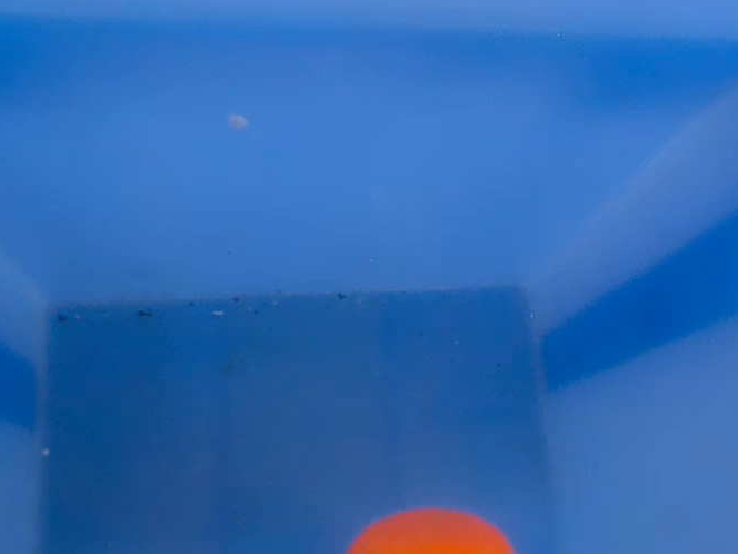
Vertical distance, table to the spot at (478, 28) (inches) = 4.4
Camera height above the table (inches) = 7.7
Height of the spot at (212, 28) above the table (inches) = 4.3
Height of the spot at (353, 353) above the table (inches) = 0.0
